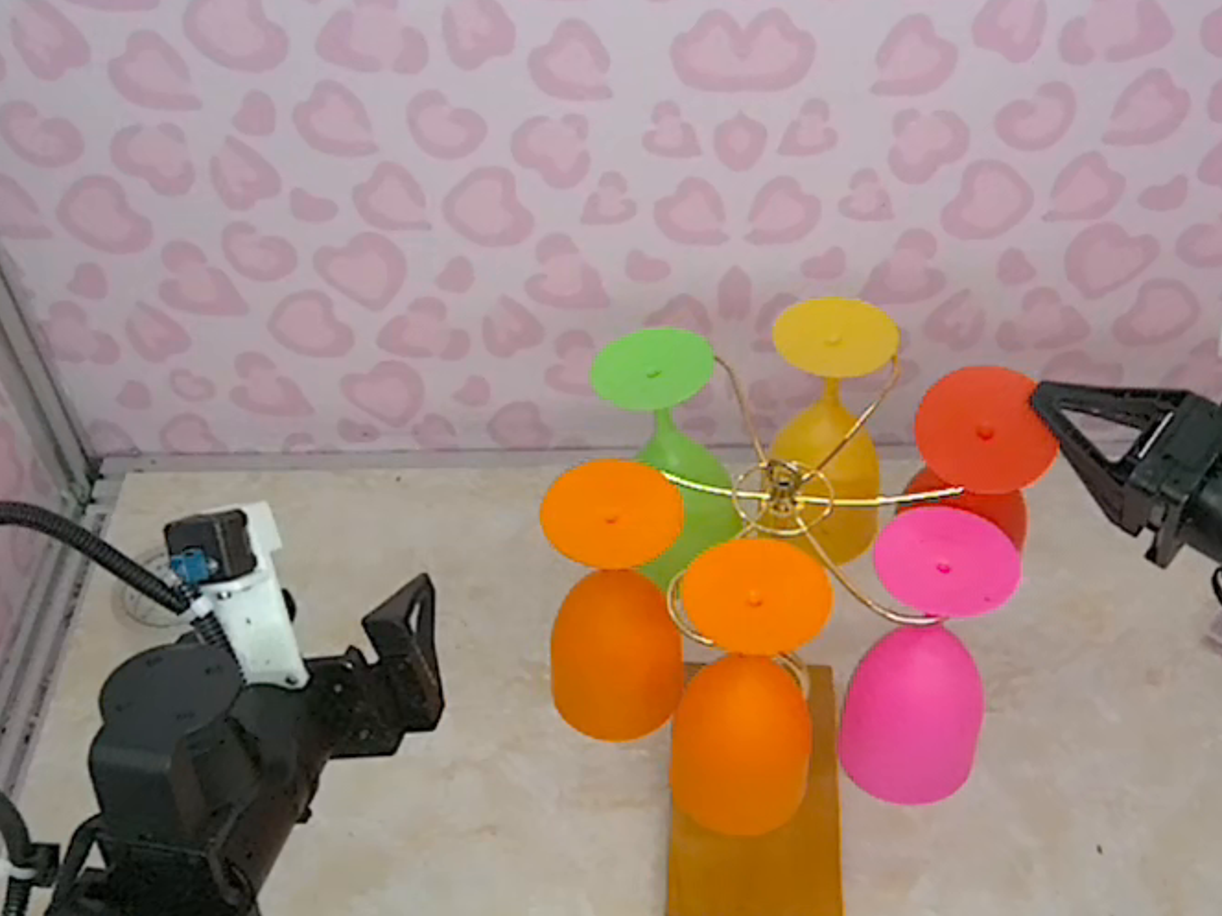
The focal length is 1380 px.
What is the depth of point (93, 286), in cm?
112.0
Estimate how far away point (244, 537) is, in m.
0.652
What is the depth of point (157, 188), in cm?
105.5
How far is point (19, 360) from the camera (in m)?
1.142
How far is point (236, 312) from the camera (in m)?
1.144
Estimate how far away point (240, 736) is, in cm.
57.4
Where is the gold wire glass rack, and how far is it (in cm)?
(714, 881), 94.7 cm
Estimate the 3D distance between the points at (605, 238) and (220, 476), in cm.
41.0
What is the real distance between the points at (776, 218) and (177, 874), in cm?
70.8
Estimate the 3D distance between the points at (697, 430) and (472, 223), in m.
0.285
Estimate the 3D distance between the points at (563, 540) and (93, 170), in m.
0.577
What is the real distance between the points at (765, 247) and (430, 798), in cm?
50.5
